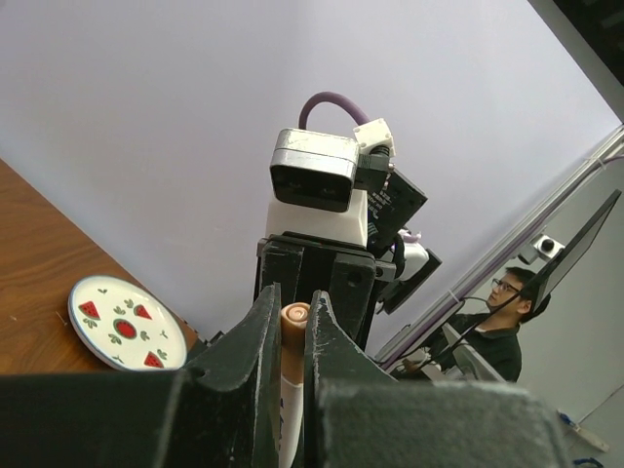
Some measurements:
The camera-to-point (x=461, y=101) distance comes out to twenty-nine inches.
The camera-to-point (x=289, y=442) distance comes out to six inches.
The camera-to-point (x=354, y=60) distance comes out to twenty-nine inches.
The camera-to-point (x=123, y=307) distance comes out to twenty-five inches.
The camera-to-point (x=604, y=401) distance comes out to ninety-one inches.
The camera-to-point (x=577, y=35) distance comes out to eighty-seven inches.
